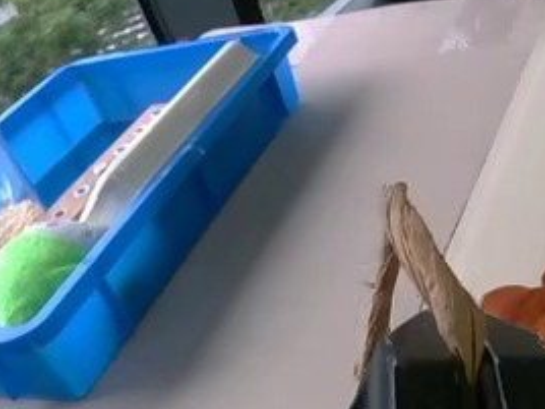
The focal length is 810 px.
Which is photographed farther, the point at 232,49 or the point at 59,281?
the point at 232,49

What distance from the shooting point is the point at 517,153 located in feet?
1.58

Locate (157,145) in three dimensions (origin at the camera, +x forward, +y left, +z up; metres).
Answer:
(0.514, 0.069, 0.034)

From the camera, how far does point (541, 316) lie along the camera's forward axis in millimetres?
295

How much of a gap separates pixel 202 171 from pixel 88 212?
79 mm

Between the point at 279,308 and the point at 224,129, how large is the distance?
0.491ft

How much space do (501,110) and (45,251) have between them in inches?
11.73

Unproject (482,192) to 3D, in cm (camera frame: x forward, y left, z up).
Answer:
(46.0, -12.1, 0.7)

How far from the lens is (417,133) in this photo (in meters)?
0.55

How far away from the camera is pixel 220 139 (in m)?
0.54

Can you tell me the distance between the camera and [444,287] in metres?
0.09

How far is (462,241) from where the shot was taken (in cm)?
42.6

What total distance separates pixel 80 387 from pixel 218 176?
0.571 feet

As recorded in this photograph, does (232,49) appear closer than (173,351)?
No

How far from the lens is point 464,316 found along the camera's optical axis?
0.08 meters

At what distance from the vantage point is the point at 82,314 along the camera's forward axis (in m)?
0.43

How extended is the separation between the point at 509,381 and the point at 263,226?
445 mm

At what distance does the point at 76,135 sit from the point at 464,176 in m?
0.37

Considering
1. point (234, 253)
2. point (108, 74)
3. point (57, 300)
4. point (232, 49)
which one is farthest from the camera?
point (108, 74)

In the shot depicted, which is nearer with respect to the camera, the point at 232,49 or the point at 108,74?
the point at 232,49

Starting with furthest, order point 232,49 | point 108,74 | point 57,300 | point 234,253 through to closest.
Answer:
point 108,74
point 232,49
point 234,253
point 57,300

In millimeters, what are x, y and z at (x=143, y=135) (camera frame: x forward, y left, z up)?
(517, 77, 40)

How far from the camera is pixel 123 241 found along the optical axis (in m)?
0.45
